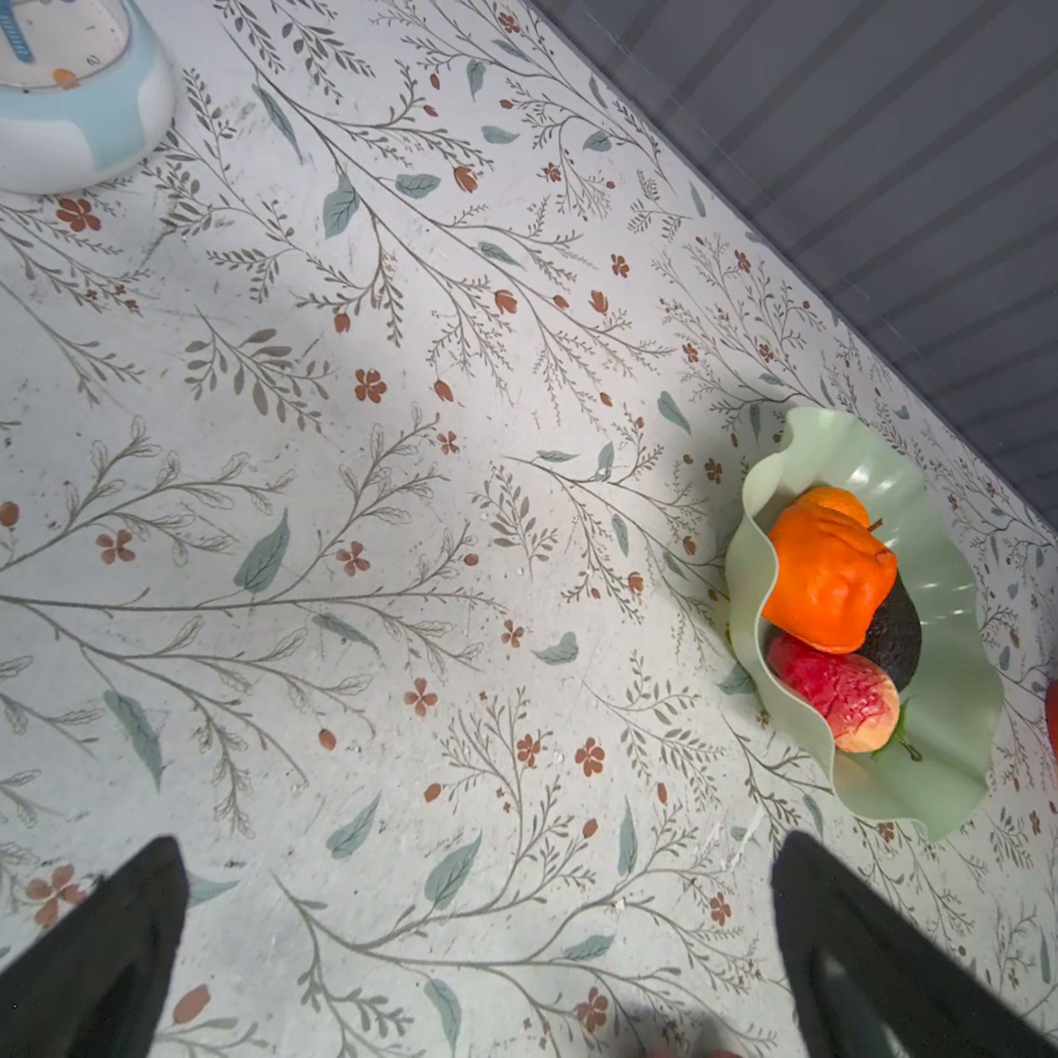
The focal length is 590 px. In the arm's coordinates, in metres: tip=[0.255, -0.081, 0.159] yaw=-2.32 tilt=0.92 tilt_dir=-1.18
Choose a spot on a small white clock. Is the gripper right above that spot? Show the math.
Small white clock: at (39, 85)
Spot straight below the gripper: (273, 809)
Offset right in the image: about -0.112 m
Offset up in the image: about 0.229 m
Image right, in the arm's axes = (cos(yaw), sin(yaw)) = (cos(-2.32), sin(-2.32)) = (-0.681, -0.732)
Image up, in the arm's axes = (-sin(yaw), cos(yaw)) = (0.732, -0.681)
Move = offset right * image right + offset up * image up = -0.112 * (-0.681, -0.732) + 0.229 * (0.732, -0.681) = (0.244, -0.074) m
Target = tip + move = (0.255, -0.081) + (0.244, -0.074) = (0.499, -0.155) m
Distance to move = sqrt(0.244^2 + (-0.074)^2) = 0.255 m
Lined up (within 0.02 m)? 0.255 >= 0.02, so no
